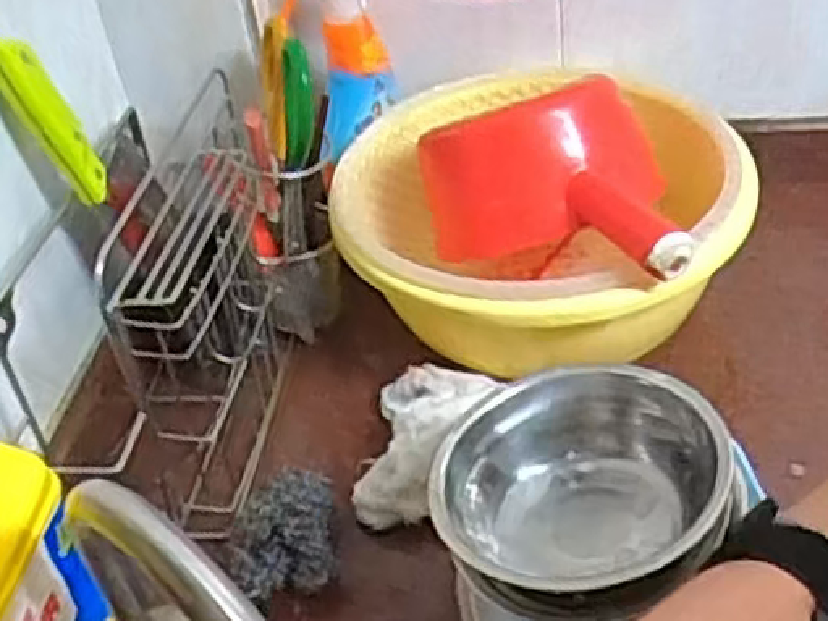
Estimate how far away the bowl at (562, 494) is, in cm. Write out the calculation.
Edges: (429, 475), (735, 475)
True size ≈ 16.3 cm
Size in the image = 735 − 429 = 306 px
Focal length ≈ 1030 px
Distance = focal length × true size ÷ size in the image = 1030 × 16.3 ÷ 306 = 54.9 cm
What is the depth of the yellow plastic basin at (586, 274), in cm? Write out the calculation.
Edges: (329, 223), (754, 223)
True size ≈ 33.8 cm
Size in the image = 754 − 329 = 425 px
Distance = focal length × true size ÷ size in the image = 1030 × 33.8 ÷ 425 = 81.9 cm
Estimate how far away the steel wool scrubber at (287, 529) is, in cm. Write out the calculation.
Edges: (281, 470), (281, 593)
True size ≈ 7.9 cm
Size in the image = 593 − 470 = 123 px
Distance = focal length × true size ÷ size in the image = 1030 × 7.9 ÷ 123 = 66.2 cm
